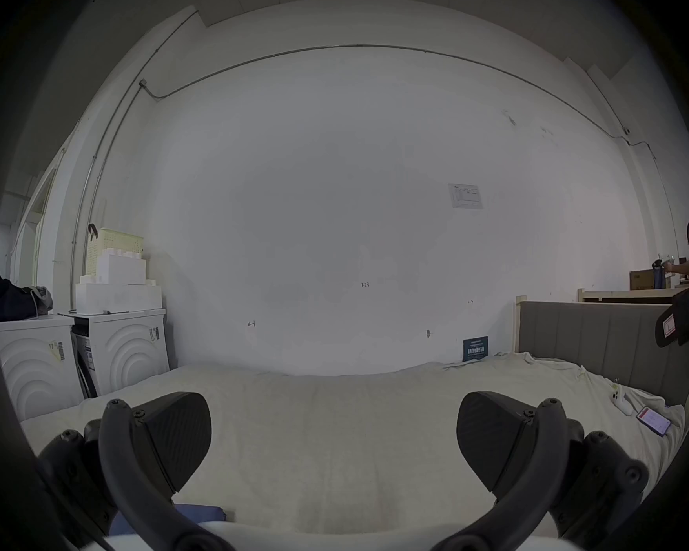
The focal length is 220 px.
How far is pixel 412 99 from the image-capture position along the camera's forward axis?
4.126 ft

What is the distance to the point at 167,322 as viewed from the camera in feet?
3.87

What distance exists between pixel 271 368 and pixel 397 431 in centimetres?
83.5

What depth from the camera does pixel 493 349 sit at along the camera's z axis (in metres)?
1.11

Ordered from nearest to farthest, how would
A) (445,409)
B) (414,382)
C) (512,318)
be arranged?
(445,409)
(414,382)
(512,318)

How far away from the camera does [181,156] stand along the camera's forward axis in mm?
1259

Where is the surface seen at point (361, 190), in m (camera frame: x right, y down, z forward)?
(0.102, -0.484, 1.206)

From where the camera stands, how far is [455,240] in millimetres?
1178

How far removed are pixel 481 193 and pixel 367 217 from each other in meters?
0.78

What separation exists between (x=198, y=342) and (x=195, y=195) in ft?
3.23

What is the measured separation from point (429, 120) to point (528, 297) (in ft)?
4.48

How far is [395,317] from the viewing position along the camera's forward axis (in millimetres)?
1149

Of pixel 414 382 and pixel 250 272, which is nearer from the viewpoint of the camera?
pixel 414 382

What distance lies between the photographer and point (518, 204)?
1.19 m

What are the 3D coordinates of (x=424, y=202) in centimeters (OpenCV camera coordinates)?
(46.6, -42.6, 119.7)

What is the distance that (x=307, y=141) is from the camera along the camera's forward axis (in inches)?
48.55

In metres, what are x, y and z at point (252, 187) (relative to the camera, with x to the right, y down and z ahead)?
(-0.559, -0.548, 1.221)

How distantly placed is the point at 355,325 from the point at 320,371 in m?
0.32

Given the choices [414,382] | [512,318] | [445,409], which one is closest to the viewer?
[445,409]

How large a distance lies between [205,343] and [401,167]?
1.61 metres

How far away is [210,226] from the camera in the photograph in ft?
3.98

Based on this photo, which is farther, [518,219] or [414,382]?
[518,219]

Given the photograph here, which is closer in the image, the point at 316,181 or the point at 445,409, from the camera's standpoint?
the point at 445,409
